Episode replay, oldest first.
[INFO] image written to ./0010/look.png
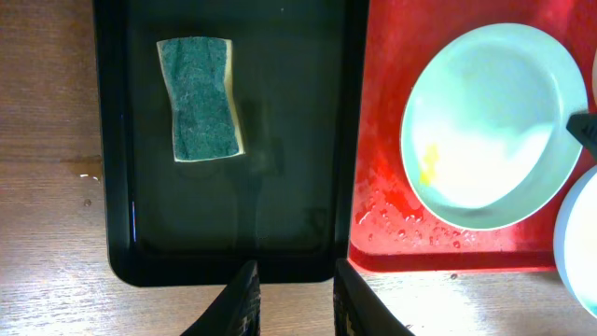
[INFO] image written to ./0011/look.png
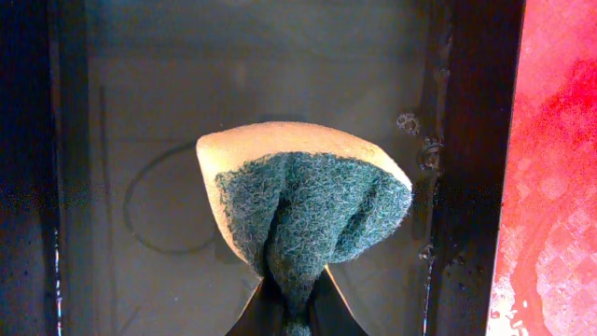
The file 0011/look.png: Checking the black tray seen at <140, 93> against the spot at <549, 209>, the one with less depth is the black tray seen at <140, 93>.
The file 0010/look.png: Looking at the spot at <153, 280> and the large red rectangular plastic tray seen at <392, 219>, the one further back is the large red rectangular plastic tray seen at <392, 219>.
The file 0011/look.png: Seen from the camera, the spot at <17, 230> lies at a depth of 11 centimeters.
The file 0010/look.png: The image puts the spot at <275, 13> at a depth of 25 centimeters.
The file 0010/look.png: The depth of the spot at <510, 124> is 30 centimeters.
